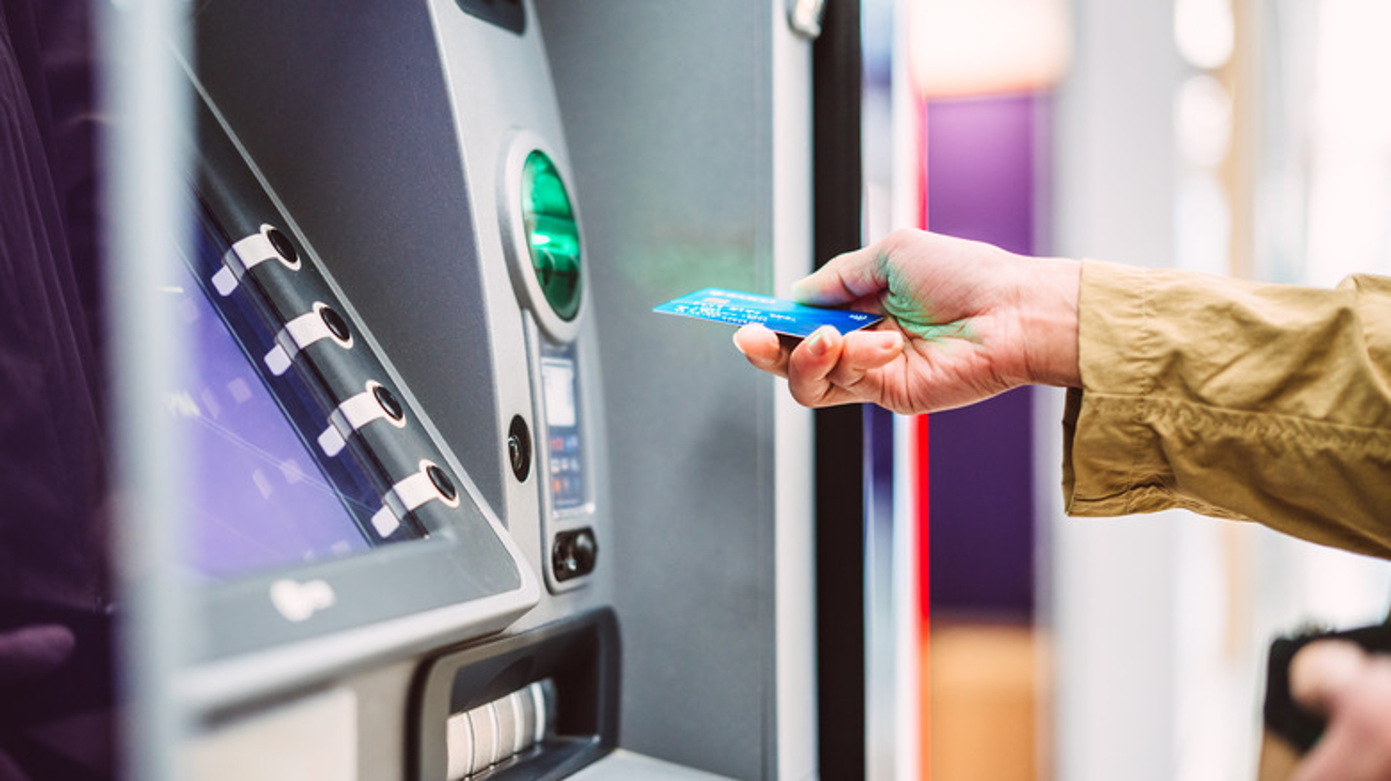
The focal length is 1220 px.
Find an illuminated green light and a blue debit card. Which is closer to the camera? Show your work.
Illuminated green light: pixel (551, 234), depth ~ 48.6 cm
Blue debit card: pixel (765, 312), depth ~ 43.6 cm
Comparison: 43.6 < 48.6
Closer to the camera: blue debit card
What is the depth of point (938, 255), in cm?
48.4
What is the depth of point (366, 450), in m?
0.415
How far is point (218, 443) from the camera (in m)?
0.387
